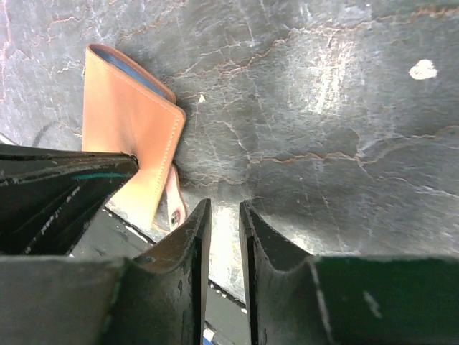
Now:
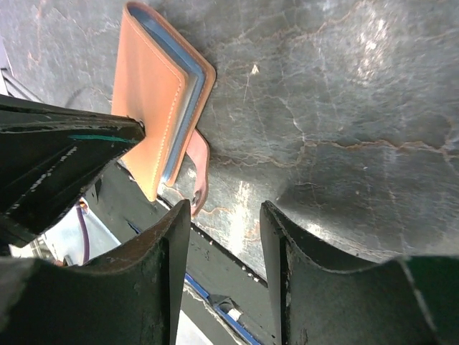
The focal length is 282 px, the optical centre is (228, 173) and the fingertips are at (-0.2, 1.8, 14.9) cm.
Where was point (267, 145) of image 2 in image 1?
[219, 165]
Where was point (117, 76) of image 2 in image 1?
[86, 111]
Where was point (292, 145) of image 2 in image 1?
[240, 163]
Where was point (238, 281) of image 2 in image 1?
[209, 300]
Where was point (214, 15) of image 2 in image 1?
[164, 53]
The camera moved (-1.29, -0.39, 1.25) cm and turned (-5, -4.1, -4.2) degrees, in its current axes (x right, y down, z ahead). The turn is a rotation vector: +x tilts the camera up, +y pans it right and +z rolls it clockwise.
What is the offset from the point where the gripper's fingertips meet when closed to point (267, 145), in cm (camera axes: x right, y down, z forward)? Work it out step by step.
In image 1: (219, 165)
Lens distortion: small
Without the rotation = (219, 165) rotated by (5, 4.1, 4.2) degrees = (241, 140)
Shift in x = 241 − 267 = -26 px
Pixels from centre = 241 − 228 = 13 px
Depth = (focal length × move right − pixels from centre × move ahead) / shift = (282 × (-1.29) − 13 × 1.25) / (-26) = (-363.78 − 16.25) / (-26) = -380.03 / (-26) = 14.6 cm
Right of the camera = (x − centre x) × depth / focal length = (267 − 228) × 14.6 / 282 = 2.0 cm
Down from the camera = (y − centre y) × depth / focal length = (145 − 173) × 14.6 / 282 = -1.4 cm
Offset = (right, down, depth) − fingertips = (2.0, -1.4, 14.6) − (-0.2, 1.8, 14.9) = (2.2, -3.2, -0.3) cm
Between the fingers? no
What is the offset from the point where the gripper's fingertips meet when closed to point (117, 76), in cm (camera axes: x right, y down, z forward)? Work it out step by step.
In image 1: (86, 111)
Lens distortion: small
Without the rotation = (86, 111) rotated by (5, 4.1, 4.2) degrees = (113, 78)
Shift in x = 113 − 117 = -4 px, too small to triangulate
Depth ≈ 18.3 cm
Right of the camera = (x − centre x) × depth / focal length = (117 − 228) × 18.3 / 282 = -7.2 cm
Down from the camera = (y − centre y) × depth / focal length = (76 − 173) × 18.3 / 282 = -6.3 cm
Offset = (right, down, depth) − fingertips = (-7.2, -6.3, 18.3) − (-0.2, 1.8, 14.9) = (-7.0, -8.1, 3.4) cm
Between the fingers? no
